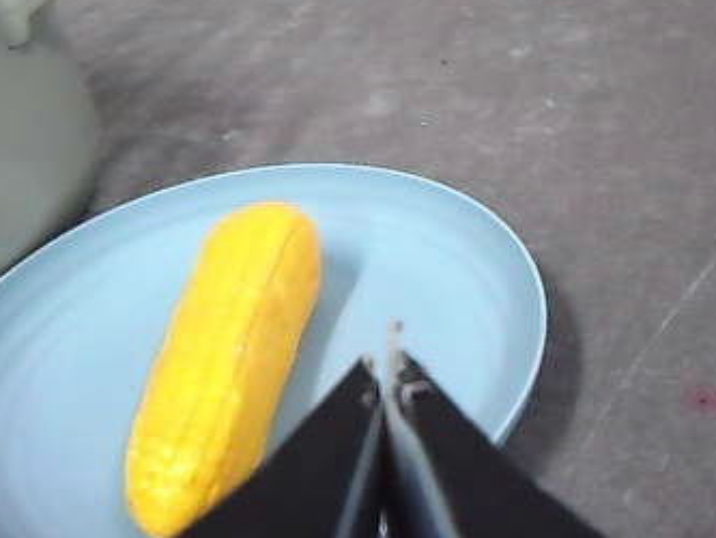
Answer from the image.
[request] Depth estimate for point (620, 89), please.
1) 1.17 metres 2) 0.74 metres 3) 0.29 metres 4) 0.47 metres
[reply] 4
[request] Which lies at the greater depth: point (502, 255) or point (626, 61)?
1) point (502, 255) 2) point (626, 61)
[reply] 2
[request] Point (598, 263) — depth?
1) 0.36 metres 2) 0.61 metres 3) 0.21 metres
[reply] 1
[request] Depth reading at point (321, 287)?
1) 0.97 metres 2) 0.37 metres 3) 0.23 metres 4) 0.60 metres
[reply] 2
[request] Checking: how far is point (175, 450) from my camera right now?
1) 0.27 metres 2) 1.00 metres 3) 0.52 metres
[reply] 1
